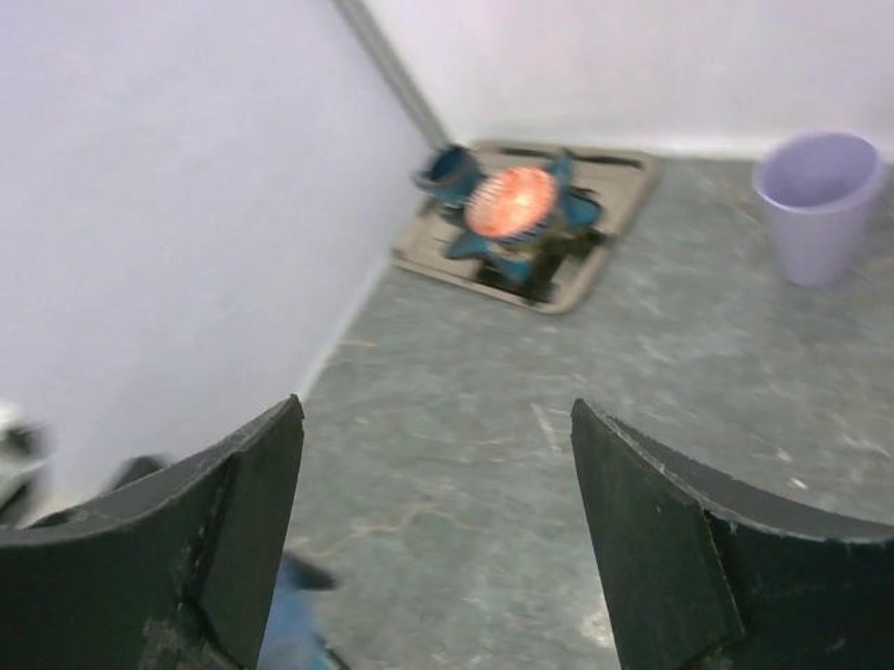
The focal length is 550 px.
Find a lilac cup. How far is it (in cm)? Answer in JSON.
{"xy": [820, 180], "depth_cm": 48.4}
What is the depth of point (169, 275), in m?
0.69
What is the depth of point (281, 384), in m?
0.85
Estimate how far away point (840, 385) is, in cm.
46.8
